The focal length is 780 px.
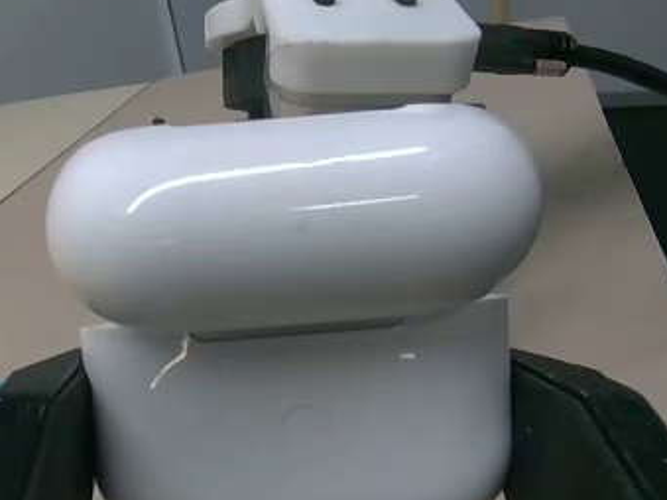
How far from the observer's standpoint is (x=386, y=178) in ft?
0.247

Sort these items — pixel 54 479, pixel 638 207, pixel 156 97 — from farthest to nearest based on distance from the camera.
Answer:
1. pixel 156 97
2. pixel 638 207
3. pixel 54 479

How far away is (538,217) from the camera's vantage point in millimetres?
80

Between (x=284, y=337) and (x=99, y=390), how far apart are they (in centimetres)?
2.2

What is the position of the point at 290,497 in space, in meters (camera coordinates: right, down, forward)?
(-0.005, 0.028, 0.085)

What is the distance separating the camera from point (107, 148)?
0.250ft

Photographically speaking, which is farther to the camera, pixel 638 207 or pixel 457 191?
pixel 638 207

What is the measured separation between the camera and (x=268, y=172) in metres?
0.075

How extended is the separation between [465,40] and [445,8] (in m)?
0.015

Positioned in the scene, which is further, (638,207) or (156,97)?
(156,97)

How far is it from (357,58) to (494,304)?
0.090 metres

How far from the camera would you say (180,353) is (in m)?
0.083

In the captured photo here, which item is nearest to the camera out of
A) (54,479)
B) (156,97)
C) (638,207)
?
(54,479)

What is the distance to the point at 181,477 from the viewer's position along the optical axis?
0.273 feet

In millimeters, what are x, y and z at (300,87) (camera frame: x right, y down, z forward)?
(-7, -33, 166)

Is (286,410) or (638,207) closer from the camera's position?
(286,410)

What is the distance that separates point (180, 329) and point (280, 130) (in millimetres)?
22

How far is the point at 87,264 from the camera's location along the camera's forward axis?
72 millimetres

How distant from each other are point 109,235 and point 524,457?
5.3cm

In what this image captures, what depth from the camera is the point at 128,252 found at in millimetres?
72

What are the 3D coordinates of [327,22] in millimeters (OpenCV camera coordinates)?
(-2, -48, 171)

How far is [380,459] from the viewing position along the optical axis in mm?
85
